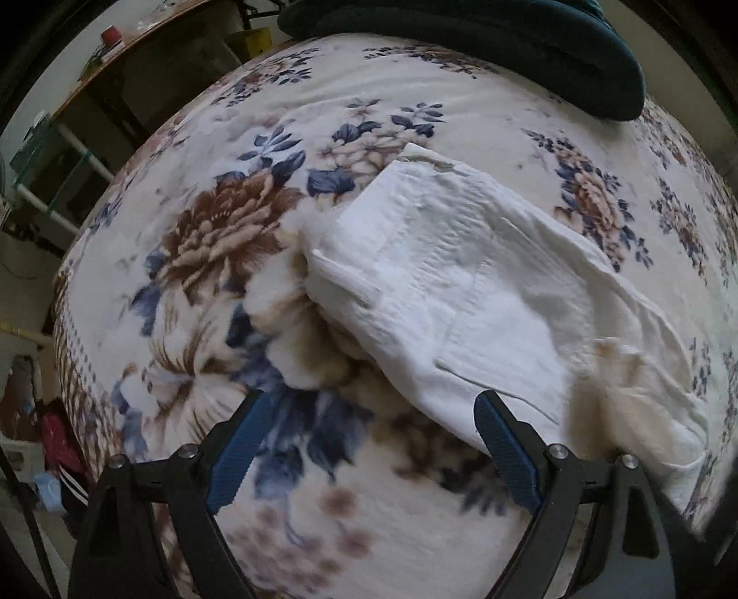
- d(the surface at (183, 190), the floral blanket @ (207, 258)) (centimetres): 12
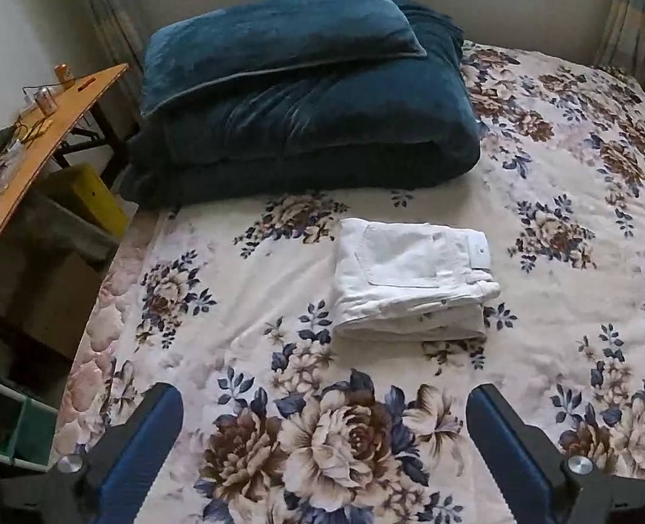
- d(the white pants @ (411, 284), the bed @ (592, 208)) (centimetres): 53
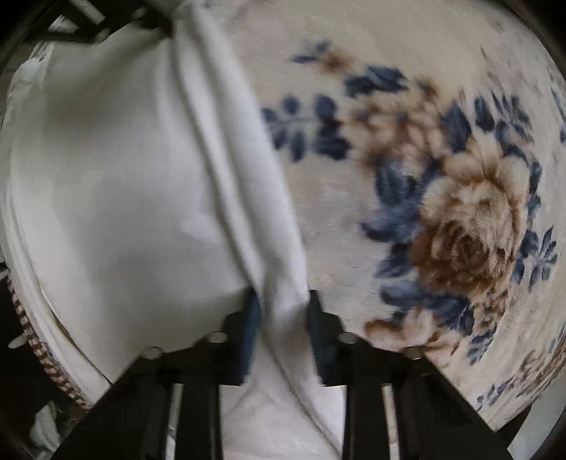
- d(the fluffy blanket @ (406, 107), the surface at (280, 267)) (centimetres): 9
